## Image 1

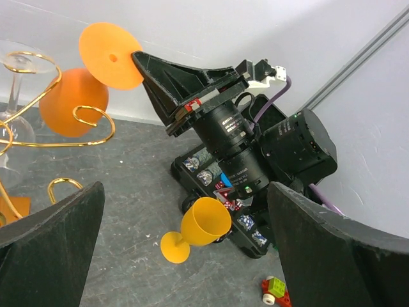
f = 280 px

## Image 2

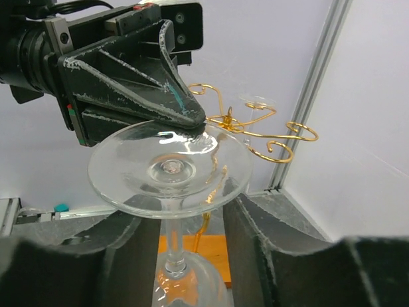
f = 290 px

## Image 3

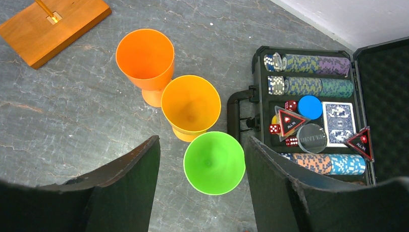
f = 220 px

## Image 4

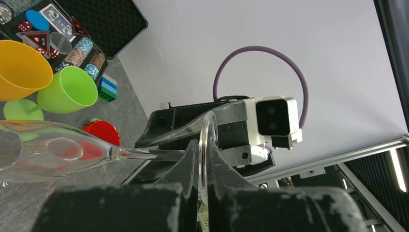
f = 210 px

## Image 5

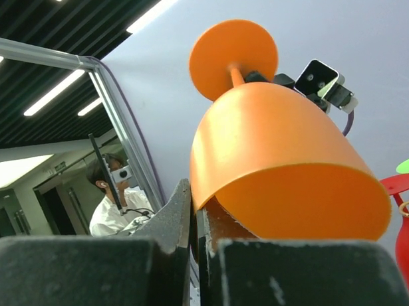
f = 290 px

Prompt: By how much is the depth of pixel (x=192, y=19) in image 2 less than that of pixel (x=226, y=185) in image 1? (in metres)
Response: 0.504m

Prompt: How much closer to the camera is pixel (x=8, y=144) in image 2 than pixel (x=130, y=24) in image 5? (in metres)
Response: 2.305m

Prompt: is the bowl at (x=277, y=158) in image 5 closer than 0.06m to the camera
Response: nope

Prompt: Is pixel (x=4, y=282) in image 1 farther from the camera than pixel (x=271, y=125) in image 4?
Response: nope

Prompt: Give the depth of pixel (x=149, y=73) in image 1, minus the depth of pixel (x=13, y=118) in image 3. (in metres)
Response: -0.145m

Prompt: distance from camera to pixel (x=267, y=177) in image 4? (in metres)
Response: around 0.912m

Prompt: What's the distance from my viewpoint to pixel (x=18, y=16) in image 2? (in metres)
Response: around 0.206m

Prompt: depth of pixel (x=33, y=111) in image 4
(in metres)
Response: around 0.462m

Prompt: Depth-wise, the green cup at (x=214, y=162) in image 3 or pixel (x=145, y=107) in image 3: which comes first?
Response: the green cup at (x=214, y=162) in image 3

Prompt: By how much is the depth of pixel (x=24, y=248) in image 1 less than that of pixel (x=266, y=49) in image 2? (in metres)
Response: 0.615m

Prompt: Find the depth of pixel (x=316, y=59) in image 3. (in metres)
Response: around 0.446m

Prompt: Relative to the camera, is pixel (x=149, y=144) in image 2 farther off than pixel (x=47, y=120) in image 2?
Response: nope

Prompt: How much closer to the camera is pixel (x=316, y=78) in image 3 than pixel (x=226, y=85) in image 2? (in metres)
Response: 0.259m

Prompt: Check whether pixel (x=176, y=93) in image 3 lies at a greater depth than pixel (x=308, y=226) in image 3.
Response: yep

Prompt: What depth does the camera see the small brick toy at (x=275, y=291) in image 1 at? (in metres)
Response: around 0.652m

